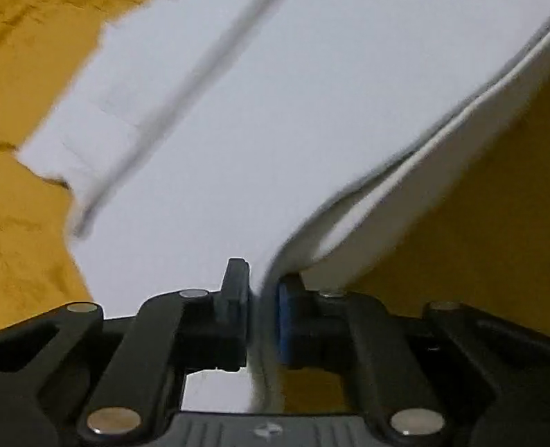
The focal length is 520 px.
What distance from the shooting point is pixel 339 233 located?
5.74 inches

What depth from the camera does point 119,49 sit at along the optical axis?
1.773 ft

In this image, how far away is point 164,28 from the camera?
19.78 inches

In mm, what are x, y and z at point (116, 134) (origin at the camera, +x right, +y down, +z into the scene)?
(-138, -75, 429)

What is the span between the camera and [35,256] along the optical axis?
0.404 meters

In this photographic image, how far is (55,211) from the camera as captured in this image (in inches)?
17.17

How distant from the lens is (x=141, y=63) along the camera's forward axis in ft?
1.593

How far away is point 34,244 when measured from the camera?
420mm

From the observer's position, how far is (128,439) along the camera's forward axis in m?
0.062
